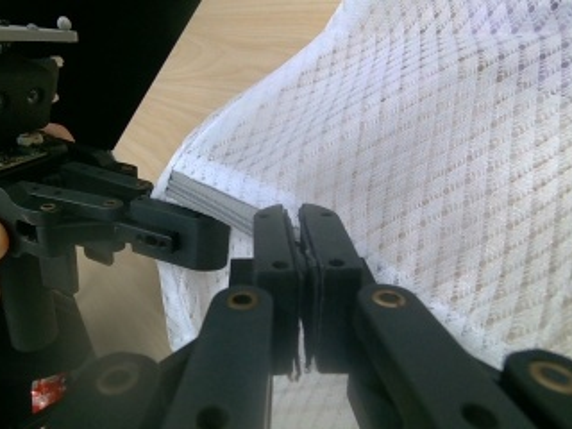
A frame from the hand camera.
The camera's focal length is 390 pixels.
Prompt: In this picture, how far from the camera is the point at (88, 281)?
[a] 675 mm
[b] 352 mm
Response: [b] 352 mm

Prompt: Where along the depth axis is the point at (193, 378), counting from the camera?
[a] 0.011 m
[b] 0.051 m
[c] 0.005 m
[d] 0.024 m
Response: [b] 0.051 m

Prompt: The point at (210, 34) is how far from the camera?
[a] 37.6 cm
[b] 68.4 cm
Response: [a] 37.6 cm

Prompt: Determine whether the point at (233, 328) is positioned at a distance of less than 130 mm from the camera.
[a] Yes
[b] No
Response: [a] Yes

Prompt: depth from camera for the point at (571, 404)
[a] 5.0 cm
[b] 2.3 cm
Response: [a] 5.0 cm

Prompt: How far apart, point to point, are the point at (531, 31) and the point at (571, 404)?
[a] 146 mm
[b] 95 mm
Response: [a] 146 mm

